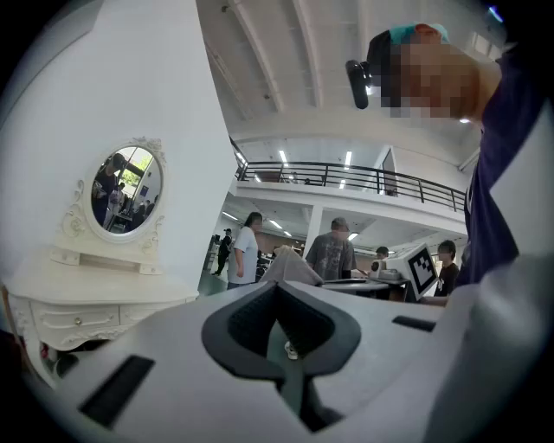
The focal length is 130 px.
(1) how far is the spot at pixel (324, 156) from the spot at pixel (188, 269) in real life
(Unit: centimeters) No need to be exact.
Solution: roughly 577 cm
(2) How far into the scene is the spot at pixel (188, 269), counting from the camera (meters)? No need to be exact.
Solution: roughly 1.08 m
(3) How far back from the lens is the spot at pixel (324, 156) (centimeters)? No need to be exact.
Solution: roughly 500 cm
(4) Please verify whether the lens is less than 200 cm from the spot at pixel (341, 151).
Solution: nope
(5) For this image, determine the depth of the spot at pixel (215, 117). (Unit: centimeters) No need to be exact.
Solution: roughly 104 cm
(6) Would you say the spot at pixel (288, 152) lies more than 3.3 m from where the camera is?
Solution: yep
